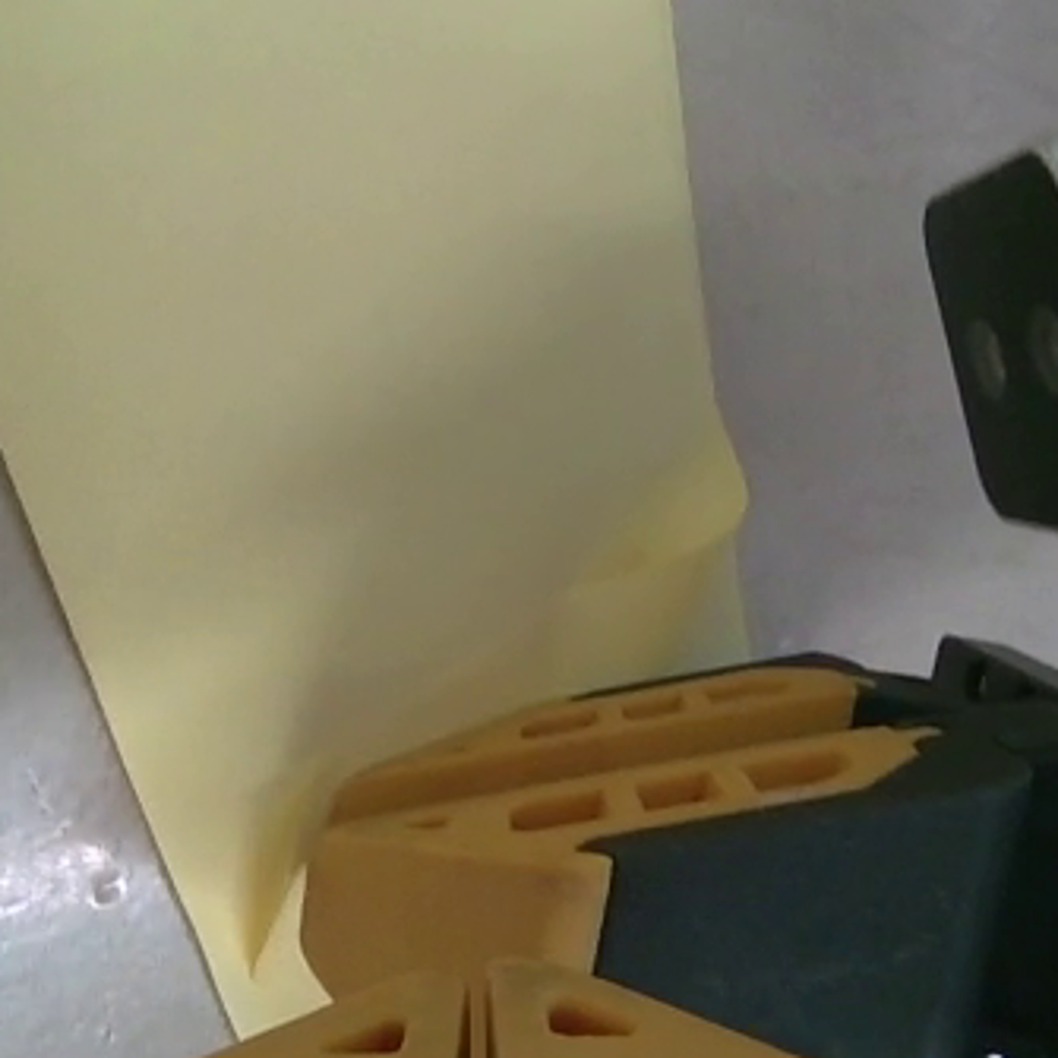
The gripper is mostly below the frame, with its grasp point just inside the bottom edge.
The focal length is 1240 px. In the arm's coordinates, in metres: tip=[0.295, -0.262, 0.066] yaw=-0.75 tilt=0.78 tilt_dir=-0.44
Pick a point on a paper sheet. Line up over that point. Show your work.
Paper sheet: pixel (276, 118)
Going straight down, the gripper lands at: (146, 811)
Offset right in the image ≈ 0.017 m
Offset up in the image ≈ 0.070 m
Image right, in the arm's axes = (cos(yaw), sin(yaw)) = (cos(-0.75), sin(-0.75)) = (0.732, -0.682)
Image up, in the arm's axes = (-sin(yaw), cos(yaw)) = (0.682, 0.732)
Move = offset right × image right + offset up × image up = 0.017 × (0.732, -0.682) + 0.070 × (0.682, 0.732) = (0.060, 0.040) m
Goal = tip + move = (0.295, -0.262) + (0.060, 0.040) = (0.355, -0.222) m
Length of the move = √(0.060² + 0.040²) = 0.072 m
Lined up before the move (within 0.02 m)? 0.072 ≥ 0.02, so no
